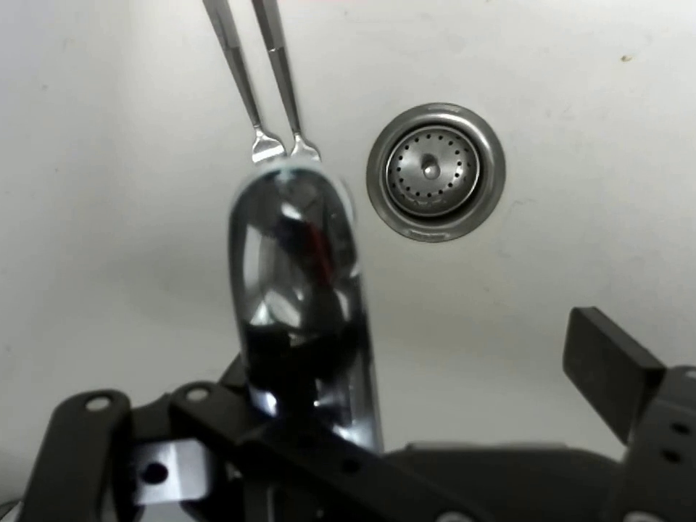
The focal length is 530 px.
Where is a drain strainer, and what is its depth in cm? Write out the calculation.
Location: (435, 167)
Edges: (367, 172), (504, 172)
Size in pixels = 504 - 367 = 137 px
Real size ≈ 11.2 cm
Distance = focal length * real size / size in pixels = 530 * 11.2 / 137 = 43.3 cm
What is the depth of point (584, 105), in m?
0.419
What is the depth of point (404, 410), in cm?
47.3
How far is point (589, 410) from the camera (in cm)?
46.3
